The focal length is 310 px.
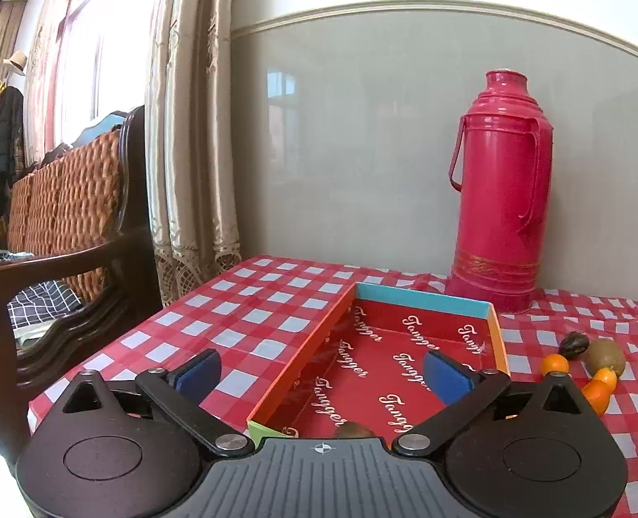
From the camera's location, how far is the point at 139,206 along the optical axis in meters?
0.672

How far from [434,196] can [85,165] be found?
37.09 inches

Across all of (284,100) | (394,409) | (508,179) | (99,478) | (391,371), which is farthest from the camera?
(284,100)

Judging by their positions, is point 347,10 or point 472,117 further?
point 347,10

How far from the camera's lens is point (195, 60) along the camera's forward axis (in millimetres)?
529

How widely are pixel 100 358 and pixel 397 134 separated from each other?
1.932ft

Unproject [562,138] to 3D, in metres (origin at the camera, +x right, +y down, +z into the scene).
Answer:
(0.444, -0.231, 0.409)

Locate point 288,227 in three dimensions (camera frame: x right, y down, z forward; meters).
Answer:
(-0.066, -0.069, 0.675)

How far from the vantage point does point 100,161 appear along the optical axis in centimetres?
67.0

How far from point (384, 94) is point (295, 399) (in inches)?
21.02

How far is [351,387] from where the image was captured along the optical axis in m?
0.272

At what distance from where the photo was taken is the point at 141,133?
633mm

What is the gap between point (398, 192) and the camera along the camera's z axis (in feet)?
1.856

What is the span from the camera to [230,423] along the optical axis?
0.227 meters

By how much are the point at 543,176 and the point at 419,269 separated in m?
0.319

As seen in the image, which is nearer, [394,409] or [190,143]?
[394,409]

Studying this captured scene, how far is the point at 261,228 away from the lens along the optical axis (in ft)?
2.305

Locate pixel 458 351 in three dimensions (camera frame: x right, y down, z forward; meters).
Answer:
(0.160, 0.104, 0.320)

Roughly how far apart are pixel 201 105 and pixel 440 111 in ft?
1.571

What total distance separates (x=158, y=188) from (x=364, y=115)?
0.441 m

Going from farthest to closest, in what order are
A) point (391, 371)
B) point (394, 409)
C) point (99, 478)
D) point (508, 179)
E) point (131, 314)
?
point (131, 314), point (508, 179), point (391, 371), point (394, 409), point (99, 478)

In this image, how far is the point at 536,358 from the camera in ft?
0.961

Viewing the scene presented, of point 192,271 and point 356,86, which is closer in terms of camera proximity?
point 356,86
